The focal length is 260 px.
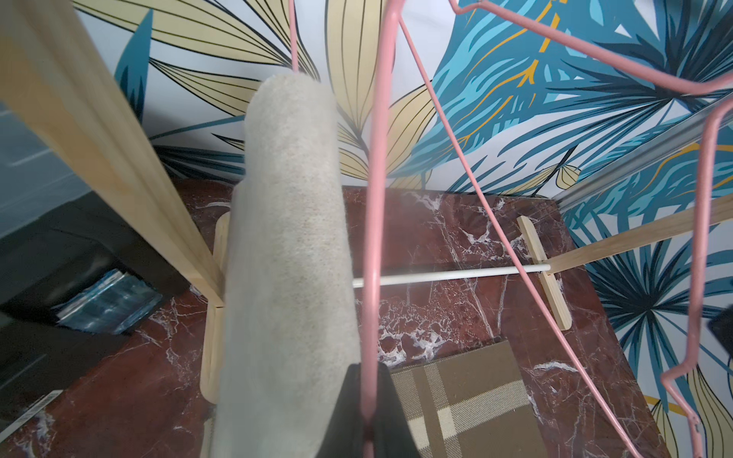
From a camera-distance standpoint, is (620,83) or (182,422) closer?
(182,422)

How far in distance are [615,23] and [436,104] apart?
0.703 feet

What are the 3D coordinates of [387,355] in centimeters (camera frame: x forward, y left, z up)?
(37.4, -3.2, -17.5)

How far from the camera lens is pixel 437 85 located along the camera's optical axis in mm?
330

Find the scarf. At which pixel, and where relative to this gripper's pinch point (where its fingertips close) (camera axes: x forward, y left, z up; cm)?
[289,238], offset (4.0, 4.0, 4.5)

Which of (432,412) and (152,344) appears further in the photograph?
(432,412)

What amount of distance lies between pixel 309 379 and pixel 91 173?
0.363ft

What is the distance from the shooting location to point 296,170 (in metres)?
0.148

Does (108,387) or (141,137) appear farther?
(108,387)

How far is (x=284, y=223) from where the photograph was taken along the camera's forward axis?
13.8 centimetres

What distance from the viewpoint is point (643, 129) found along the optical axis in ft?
1.592

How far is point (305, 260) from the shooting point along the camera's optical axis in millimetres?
132

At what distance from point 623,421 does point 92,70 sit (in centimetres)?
76.4

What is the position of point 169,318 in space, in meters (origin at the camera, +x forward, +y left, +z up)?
(0.308, 0.236, -0.102)

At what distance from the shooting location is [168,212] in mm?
138

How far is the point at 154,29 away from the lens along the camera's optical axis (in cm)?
22.7

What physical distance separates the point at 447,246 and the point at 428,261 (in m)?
0.055

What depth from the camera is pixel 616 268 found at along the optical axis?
1.941 feet
